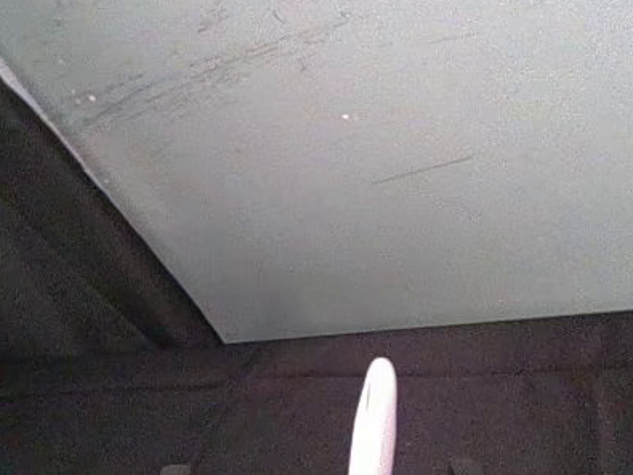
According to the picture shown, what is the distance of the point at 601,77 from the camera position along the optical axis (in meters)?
0.594

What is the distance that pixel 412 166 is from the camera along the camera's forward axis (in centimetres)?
72.4

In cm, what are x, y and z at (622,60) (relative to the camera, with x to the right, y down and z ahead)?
(27.1, -15.7, 57.8)

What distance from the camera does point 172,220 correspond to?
0.929 metres

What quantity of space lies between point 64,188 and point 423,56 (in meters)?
0.534

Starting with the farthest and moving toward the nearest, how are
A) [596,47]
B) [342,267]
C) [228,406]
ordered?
1. [342,267]
2. [596,47]
3. [228,406]

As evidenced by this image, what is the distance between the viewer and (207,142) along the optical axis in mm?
802

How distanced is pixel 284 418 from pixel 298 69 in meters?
0.403

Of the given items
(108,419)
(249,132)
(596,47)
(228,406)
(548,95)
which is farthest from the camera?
(249,132)

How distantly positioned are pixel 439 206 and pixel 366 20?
23.4 centimetres

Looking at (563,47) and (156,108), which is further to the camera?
(156,108)

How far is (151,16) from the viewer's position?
27.91 inches

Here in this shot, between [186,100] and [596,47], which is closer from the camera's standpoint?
[596,47]

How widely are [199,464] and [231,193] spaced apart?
1.534 feet

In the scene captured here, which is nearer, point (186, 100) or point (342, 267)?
point (186, 100)

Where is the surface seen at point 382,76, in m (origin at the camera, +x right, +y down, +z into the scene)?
(0.067, -0.167, 0.664)

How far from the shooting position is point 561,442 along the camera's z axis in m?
0.322

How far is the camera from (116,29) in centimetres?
73.5

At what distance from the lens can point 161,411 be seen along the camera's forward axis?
49.8 cm

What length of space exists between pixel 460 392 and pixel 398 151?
1.290 ft

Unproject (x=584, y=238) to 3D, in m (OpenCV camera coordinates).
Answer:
(0.293, 0.001, 0.712)

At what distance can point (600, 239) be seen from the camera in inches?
27.83

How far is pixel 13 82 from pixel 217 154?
30.6cm
